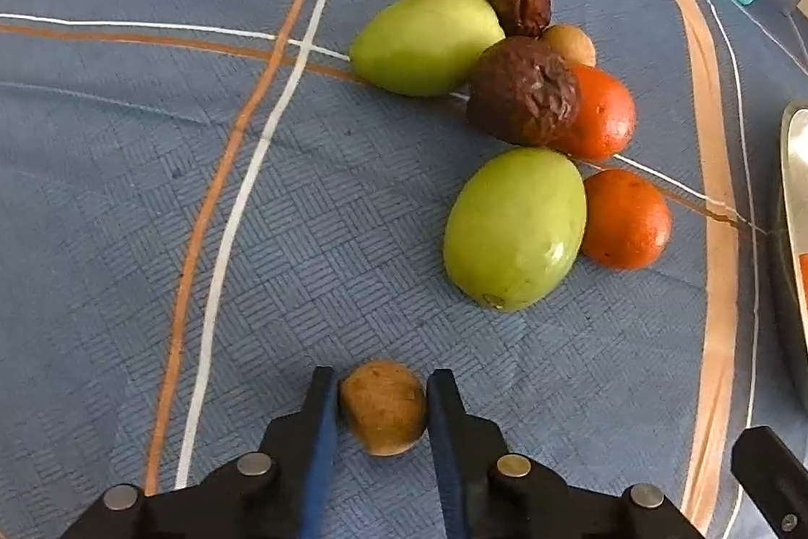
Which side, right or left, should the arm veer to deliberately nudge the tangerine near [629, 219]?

right

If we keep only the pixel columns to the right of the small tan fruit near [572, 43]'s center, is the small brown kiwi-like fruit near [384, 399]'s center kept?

no

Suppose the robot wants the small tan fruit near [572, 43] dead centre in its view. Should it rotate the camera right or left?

right

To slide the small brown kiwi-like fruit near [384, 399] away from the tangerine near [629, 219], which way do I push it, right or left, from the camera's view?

left

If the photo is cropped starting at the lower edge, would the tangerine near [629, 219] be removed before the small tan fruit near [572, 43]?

yes

